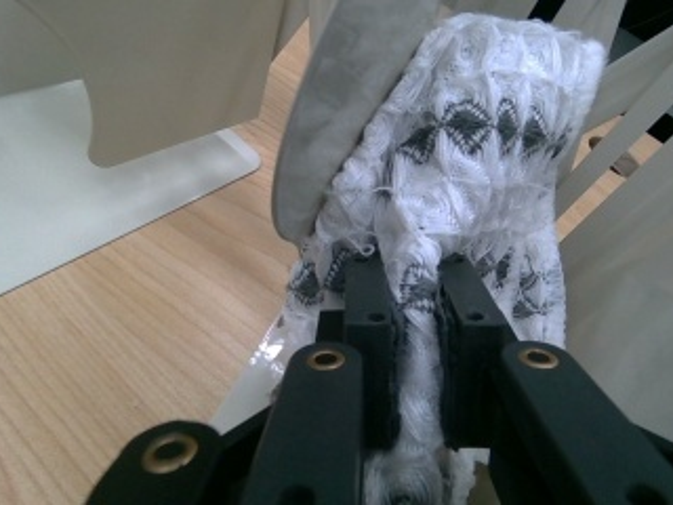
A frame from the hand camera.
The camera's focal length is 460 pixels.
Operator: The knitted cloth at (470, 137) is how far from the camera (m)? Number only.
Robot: 0.089
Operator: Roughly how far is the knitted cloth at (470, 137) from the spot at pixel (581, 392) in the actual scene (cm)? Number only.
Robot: 5.2
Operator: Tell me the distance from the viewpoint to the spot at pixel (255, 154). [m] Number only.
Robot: 0.224
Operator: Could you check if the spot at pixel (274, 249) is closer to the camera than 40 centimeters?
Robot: yes
